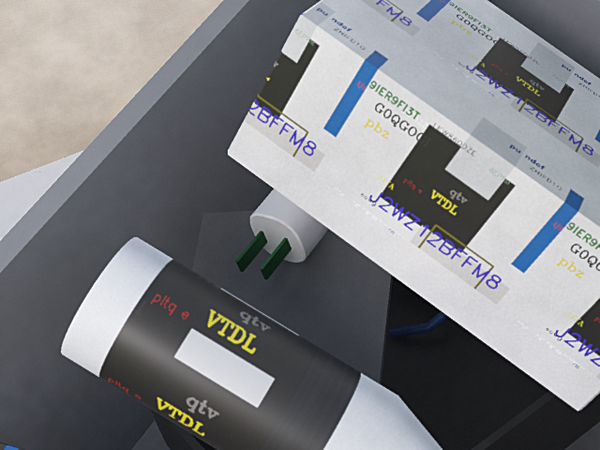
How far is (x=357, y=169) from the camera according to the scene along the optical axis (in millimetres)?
346

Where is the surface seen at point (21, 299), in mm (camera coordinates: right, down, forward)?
(-110, 30, 400)

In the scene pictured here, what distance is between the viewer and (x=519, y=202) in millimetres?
325

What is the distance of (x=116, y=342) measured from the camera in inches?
12.82

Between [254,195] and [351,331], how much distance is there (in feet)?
0.45

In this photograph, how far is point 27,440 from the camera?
17.41 inches

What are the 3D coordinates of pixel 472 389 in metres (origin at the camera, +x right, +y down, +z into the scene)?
(0.073, 0.070, 0.430)

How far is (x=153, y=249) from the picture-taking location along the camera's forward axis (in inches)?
13.58

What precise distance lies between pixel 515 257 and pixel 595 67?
0.447 ft

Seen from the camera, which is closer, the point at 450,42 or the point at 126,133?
the point at 450,42

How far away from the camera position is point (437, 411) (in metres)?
0.42

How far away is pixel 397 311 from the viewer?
0.48 meters

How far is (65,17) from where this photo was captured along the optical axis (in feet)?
2.81

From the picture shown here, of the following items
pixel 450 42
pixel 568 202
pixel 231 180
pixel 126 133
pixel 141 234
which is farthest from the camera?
pixel 231 180

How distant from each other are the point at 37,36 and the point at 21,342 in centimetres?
51.1

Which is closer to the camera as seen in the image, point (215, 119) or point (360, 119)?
point (360, 119)

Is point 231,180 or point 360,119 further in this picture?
point 231,180

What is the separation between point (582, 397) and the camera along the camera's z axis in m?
0.35

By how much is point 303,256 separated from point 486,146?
11.3 cm

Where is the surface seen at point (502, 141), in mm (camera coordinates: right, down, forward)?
(66, -27, 328)

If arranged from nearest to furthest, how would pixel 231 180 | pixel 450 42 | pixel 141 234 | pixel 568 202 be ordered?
pixel 568 202, pixel 450 42, pixel 141 234, pixel 231 180

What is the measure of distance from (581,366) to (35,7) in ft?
2.07

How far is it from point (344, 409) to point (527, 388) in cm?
12.7
